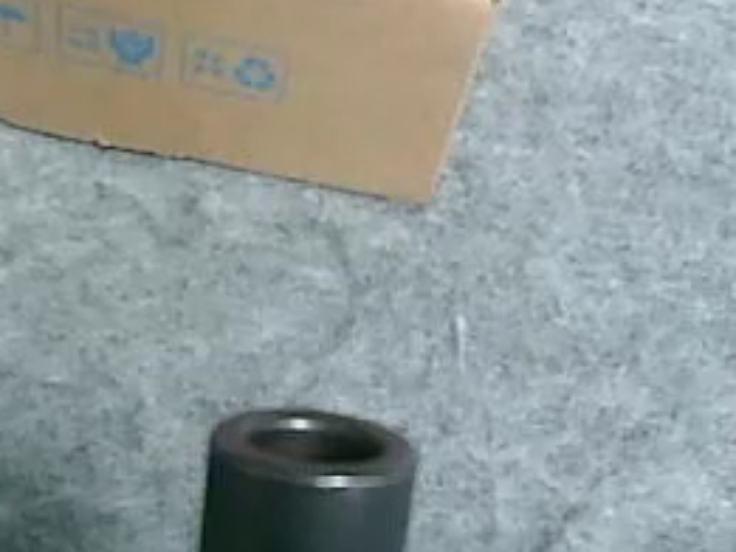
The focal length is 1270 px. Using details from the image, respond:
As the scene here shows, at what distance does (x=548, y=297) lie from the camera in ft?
0.801

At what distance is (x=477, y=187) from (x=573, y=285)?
0.029m

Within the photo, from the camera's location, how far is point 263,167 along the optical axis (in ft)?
0.819

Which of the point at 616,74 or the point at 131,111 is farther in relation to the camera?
the point at 616,74

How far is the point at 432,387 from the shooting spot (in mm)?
226

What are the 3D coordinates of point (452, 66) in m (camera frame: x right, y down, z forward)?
(0.015, -0.036, 0.226)

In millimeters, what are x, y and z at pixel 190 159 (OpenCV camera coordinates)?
(-34, -23, 249)

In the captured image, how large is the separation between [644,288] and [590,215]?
0.020 m

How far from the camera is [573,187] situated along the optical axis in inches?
10.42

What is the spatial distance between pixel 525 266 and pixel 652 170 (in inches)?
1.68

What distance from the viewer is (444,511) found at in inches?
8.25

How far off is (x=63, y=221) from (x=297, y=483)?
0.441ft

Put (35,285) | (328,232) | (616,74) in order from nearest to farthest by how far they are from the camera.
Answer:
1. (35,285)
2. (328,232)
3. (616,74)

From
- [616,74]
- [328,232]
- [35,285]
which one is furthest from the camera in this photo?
[616,74]

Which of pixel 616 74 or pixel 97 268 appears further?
pixel 616 74

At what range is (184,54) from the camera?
230 millimetres

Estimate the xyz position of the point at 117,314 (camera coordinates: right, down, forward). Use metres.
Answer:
(-0.044, 0.007, 0.224)

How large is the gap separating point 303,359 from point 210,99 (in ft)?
0.169

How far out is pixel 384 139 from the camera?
0.790 ft

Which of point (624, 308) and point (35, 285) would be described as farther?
point (624, 308)

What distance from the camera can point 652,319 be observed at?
24.5cm

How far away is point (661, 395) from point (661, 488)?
20mm

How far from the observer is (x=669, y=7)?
1.015 feet
